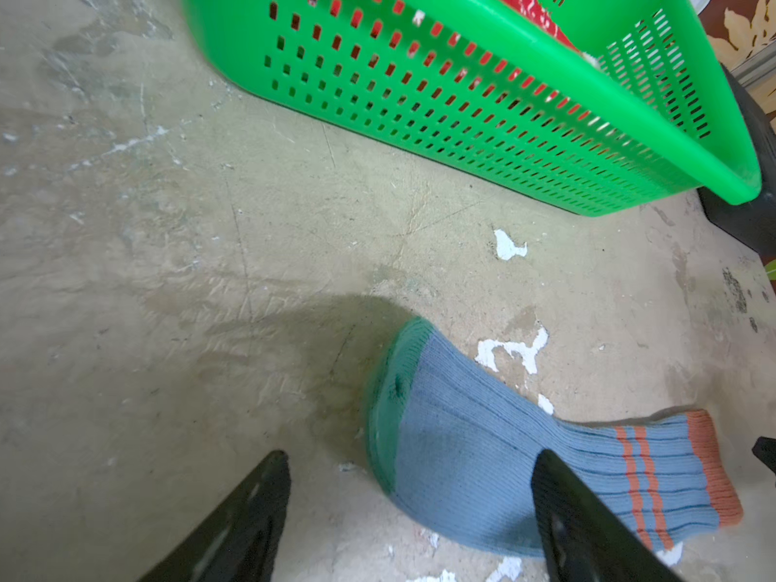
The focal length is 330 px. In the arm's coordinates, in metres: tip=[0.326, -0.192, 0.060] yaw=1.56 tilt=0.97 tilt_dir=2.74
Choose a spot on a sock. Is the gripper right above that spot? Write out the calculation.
Sock: at (456, 437)
Going straight down, the gripper lands at: (366, 461)
Offset right in the picture ~ 0.045 m
Offset up in the picture ~ 0.007 m
Picture right, in the arm's axes = (cos(yaw), sin(yaw)) = (cos(1.56), sin(1.56)) = (0.011, 1.000)
Picture up, in the arm's axes = (-sin(yaw), cos(yaw)) = (-1.000, 0.011)
Move = offset right * picture right + offset up * picture up = 0.045 * (0.011, 1.000) + 0.007 * (-1.000, 0.011) = (-0.007, 0.045) m
Target = tip + move = (0.326, -0.192) + (-0.007, 0.045) = (0.319, -0.147) m
Distance to move = sqrt((-0.007)**2 + 0.045**2) = 0.046 m
Lined up (within 0.02 m)? 0.046 >= 0.02, so no
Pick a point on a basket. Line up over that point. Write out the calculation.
Basket: at (443, 77)
Going straight down, the gripper lands at: (366, 461)
Offset right in the picture ~ 0.004 m
Offset up in the picture ~ 0.134 m
Picture right, in the arm's axes = (cos(yaw), sin(yaw)) = (cos(1.56), sin(1.56)) = (0.011, 1.000)
Picture up, in the arm's axes = (-sin(yaw), cos(yaw)) = (-1.000, 0.011)
Move = offset right * picture right + offset up * picture up = 0.004 * (0.011, 1.000) + 0.134 * (-1.000, 0.011) = (-0.134, 0.005) m
Target = tip + move = (0.326, -0.192) + (-0.134, 0.005) = (0.192, -0.187) m
Distance to move = sqrt((-0.134)**2 + 0.005**2) = 0.134 m
Already lined up (within 0.02 m)? 0.134 >= 0.02, so no
